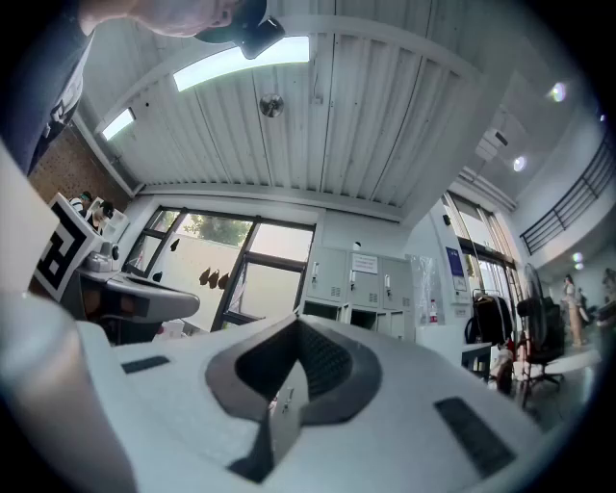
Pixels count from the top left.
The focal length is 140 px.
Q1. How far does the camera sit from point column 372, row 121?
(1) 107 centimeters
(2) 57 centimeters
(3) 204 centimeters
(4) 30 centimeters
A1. 1

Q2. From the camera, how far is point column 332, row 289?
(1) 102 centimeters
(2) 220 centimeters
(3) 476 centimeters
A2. 1

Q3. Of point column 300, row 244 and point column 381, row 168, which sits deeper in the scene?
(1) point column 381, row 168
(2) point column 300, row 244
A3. 2

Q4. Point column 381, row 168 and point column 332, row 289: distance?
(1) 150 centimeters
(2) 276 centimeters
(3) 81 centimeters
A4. 1

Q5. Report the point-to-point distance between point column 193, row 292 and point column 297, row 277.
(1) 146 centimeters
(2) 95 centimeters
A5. 1

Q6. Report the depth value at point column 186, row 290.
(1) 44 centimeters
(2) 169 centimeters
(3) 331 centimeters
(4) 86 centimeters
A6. 2

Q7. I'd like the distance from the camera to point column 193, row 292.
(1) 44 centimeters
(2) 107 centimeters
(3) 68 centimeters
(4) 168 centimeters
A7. 4

